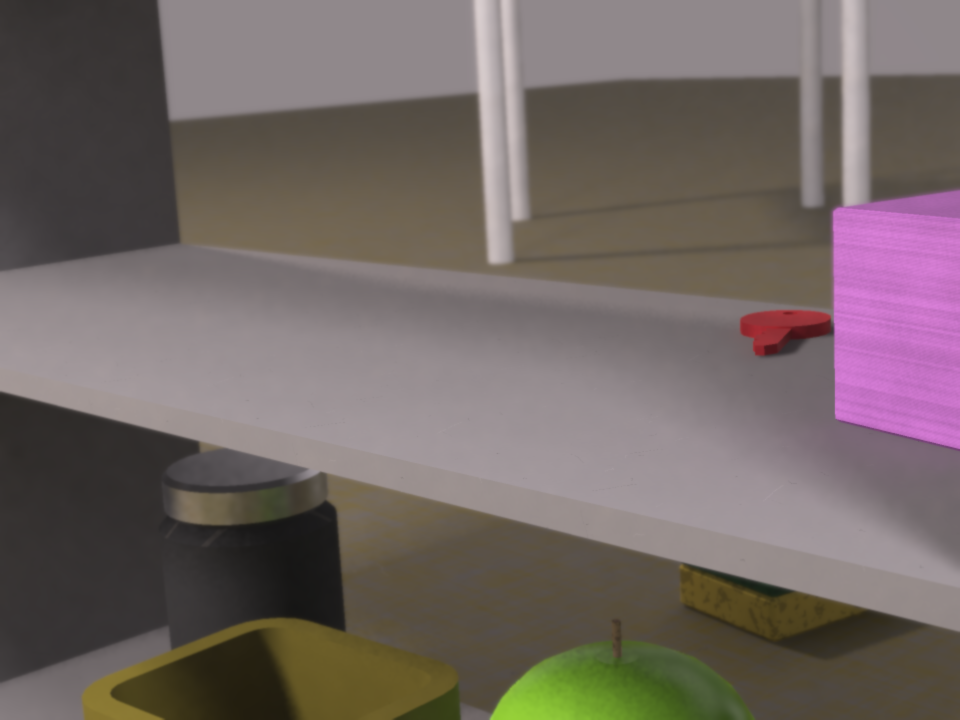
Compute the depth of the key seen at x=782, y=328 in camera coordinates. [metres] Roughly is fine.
I'd say 0.41 m.

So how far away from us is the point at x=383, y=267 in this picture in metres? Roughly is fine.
Approximately 0.58 m.

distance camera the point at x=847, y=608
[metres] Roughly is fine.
Somewhere near 0.68 m.

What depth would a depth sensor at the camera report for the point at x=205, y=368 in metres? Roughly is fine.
Close to 0.42 m.

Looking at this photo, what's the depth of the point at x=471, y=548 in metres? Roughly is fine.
0.80 m or so.

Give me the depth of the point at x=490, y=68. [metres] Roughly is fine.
It's about 1.70 m away.

